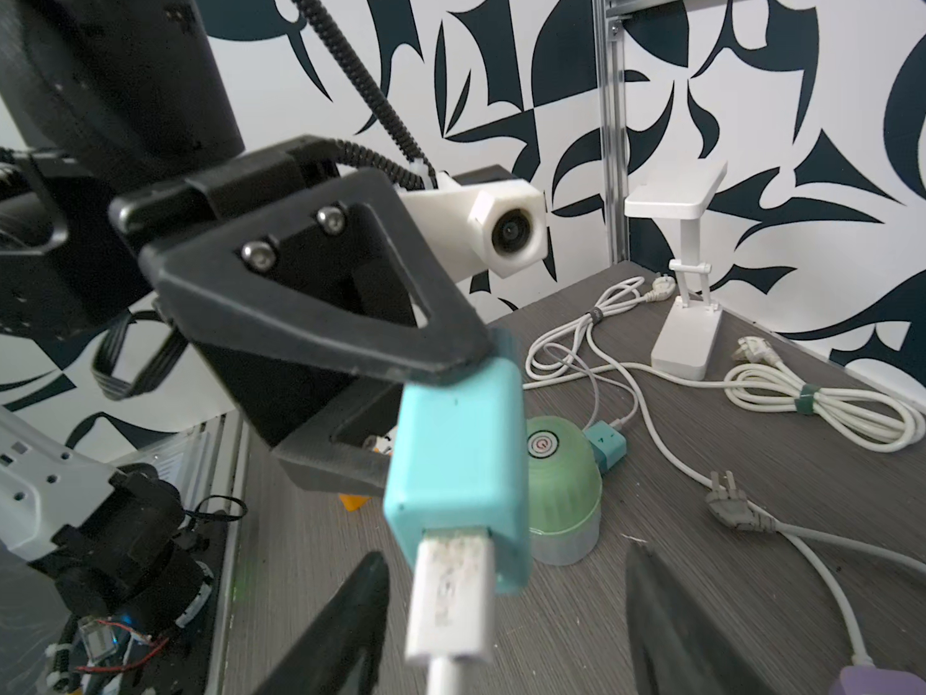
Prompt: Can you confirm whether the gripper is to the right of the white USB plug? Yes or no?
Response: yes

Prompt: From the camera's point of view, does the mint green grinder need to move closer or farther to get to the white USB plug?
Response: closer

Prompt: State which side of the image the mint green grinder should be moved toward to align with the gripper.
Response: left

